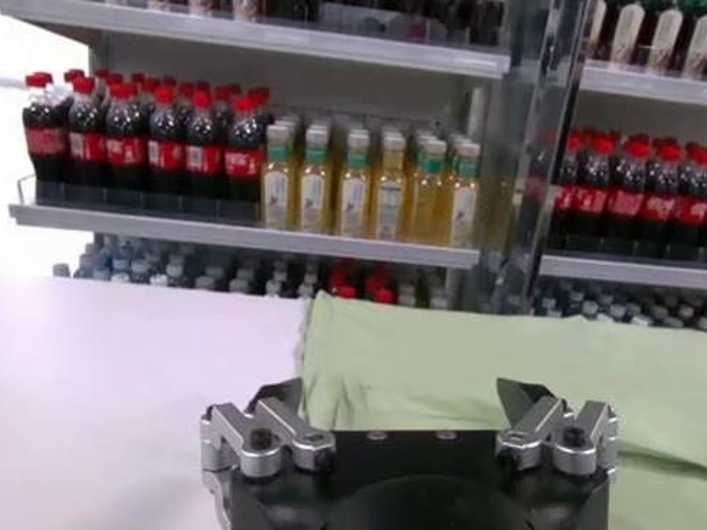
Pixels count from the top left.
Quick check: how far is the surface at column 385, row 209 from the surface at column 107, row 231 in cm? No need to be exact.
53
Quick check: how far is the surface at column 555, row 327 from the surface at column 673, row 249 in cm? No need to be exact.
69
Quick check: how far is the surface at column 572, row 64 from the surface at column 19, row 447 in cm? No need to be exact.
81
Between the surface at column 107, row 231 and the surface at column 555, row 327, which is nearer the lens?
surface at column 555, row 327
